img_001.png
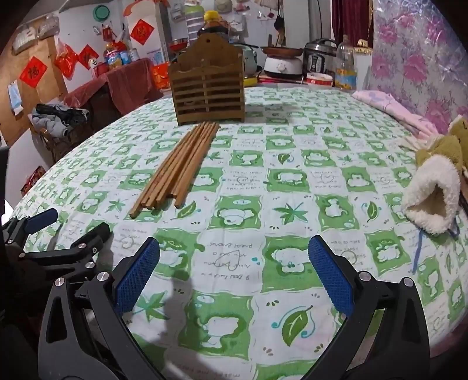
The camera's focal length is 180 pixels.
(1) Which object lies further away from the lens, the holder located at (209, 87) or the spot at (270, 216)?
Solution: The holder located at (209, 87).
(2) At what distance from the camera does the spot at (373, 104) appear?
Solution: 42.5 centimeters.
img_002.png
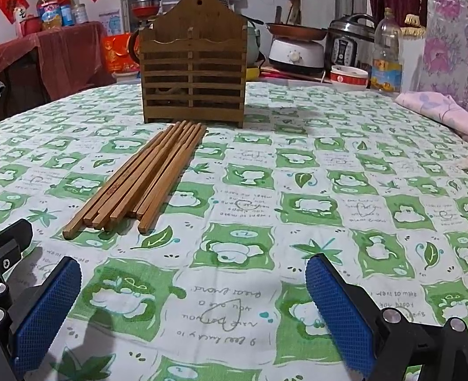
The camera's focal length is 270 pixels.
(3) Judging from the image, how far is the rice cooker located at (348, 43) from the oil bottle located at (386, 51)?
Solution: 20.3 centimeters.
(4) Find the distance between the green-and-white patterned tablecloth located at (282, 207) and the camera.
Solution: 19.5 centimeters.
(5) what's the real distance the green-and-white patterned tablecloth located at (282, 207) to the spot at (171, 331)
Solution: 12.0 centimeters.
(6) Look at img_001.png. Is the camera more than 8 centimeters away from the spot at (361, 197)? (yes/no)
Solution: Yes.
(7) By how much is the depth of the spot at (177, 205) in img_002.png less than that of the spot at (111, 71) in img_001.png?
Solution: 96.7 centimeters.
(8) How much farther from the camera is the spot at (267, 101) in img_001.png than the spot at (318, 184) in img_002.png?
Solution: 22.5 centimeters.
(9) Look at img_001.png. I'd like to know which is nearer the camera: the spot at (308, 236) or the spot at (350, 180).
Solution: The spot at (308, 236).
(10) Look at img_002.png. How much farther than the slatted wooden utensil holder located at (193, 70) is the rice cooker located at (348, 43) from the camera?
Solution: 51.7 centimeters.
